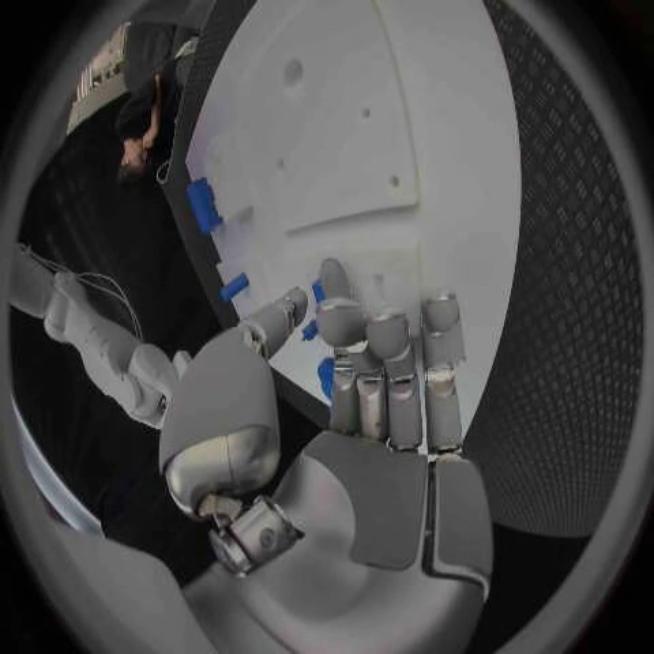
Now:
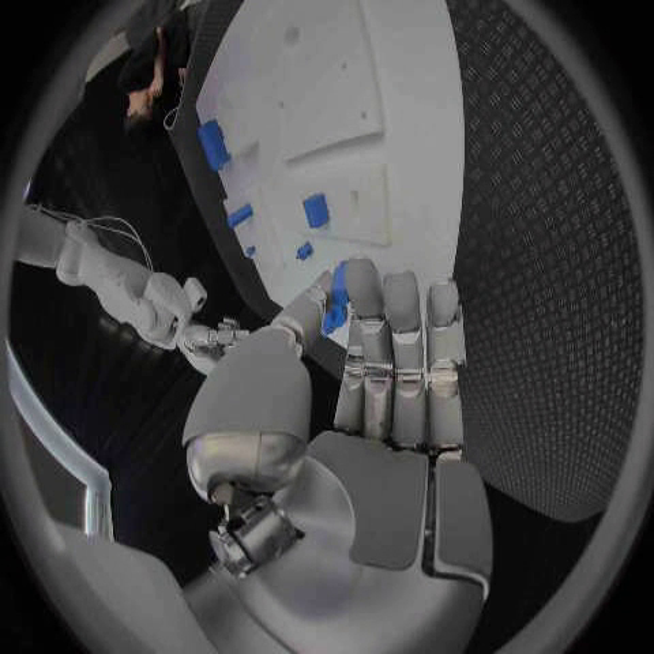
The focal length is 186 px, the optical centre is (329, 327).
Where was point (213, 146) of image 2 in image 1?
[203, 206]
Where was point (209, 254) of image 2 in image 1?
[204, 315]
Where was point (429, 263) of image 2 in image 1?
[464, 348]
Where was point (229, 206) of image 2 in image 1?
[225, 274]
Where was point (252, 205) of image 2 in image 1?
[249, 276]
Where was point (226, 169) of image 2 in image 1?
[219, 233]
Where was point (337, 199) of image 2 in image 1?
[355, 280]
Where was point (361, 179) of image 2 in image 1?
[388, 259]
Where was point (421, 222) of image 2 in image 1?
[458, 307]
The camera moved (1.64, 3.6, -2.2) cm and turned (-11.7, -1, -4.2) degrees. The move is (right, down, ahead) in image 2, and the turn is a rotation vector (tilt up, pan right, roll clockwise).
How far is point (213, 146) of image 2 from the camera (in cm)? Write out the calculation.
Same point in image 1: (203, 206)
Lens distortion: too large to triangulate
Depth by eye ~ 18.5 cm
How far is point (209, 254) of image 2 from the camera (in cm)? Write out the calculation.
Same point in image 1: (204, 315)
Lens distortion: too large to triangulate
Depth by eye ~ 59.9 cm
